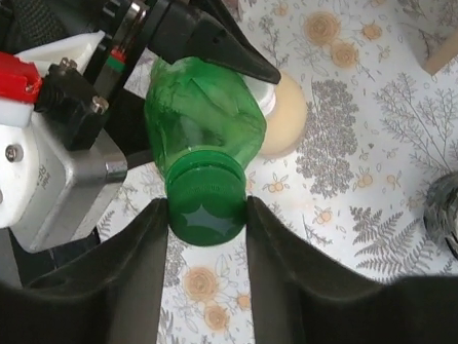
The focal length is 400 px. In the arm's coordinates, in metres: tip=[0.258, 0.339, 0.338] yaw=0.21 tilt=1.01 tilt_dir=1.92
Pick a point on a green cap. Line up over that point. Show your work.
Green cap: at (204, 181)
Going straight down, the gripper lands at: (207, 206)
Offset right in the picture ≈ 0.001 m
Offset up in the picture ≈ 0.009 m
Picture right, in the arm's axes = (cos(yaw), sin(yaw)) = (cos(0.21), sin(0.21)) = (0.978, 0.208)
Picture up, in the arm's axes = (-sin(yaw), cos(yaw)) = (-0.208, 0.978)
Move = offset right × picture right + offset up × picture up = 0.001 × (0.978, 0.208) + 0.009 × (-0.208, 0.978) = (-0.001, 0.009) m
Goal = tip + move = (0.258, 0.339) + (-0.001, 0.009) = (0.257, 0.348) m
Length of the move = √((-0.001)² + 0.009²) = 0.009 m
Lined up before the move (within 0.02 m)? 0.009 < 0.02, so yes
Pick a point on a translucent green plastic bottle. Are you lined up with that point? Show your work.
Translucent green plastic bottle: at (204, 118)
Going straight down, the gripper lands at: (207, 206)
Offset right in the picture ≈ -0.009 m
Offset up in the picture ≈ 0.040 m
Picture right, in the arm's axes = (cos(yaw), sin(yaw)) = (cos(0.21), sin(0.21)) = (0.978, 0.208)
Picture up, in the arm's axes = (-sin(yaw), cos(yaw)) = (-0.208, 0.978)
Move = offset right × picture right + offset up × picture up = -0.009 × (0.978, 0.208) + 0.040 × (-0.208, 0.978) = (-0.017, 0.037) m
Goal = tip + move = (0.258, 0.339) + (-0.017, 0.037) = (0.241, 0.376) m
Length of the move = √((-0.017)² + 0.037²) = 0.041 m
Lined up (within 0.02 m)? 0.041 ≥ 0.02, so no
